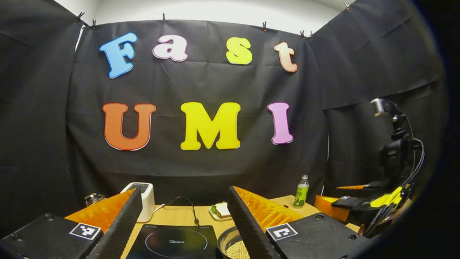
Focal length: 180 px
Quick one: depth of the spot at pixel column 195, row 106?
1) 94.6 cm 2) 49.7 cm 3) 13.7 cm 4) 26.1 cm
1) 94.6 cm
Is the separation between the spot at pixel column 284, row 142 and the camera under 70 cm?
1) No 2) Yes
1) No
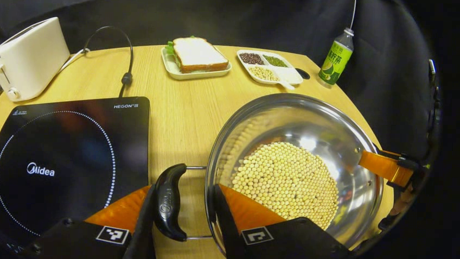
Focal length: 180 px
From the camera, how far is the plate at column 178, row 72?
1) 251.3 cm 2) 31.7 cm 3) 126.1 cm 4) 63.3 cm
2) 31.7 cm
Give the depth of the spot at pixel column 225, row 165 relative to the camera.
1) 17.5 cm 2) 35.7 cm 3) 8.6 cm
1) 17.5 cm
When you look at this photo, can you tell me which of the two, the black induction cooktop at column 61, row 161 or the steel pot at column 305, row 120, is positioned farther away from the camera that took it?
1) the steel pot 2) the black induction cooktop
1) the steel pot
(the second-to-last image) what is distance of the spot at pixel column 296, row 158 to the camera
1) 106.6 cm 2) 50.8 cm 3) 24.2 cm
1) 106.6 cm
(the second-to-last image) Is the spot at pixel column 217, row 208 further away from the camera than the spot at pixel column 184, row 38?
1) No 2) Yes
1) No
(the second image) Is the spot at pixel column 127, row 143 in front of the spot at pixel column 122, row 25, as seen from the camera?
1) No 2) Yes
2) Yes
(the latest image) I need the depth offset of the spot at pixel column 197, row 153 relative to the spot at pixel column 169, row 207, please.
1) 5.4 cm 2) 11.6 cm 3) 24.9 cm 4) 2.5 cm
2) 11.6 cm
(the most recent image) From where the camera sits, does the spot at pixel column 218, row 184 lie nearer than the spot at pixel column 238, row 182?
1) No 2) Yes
2) Yes
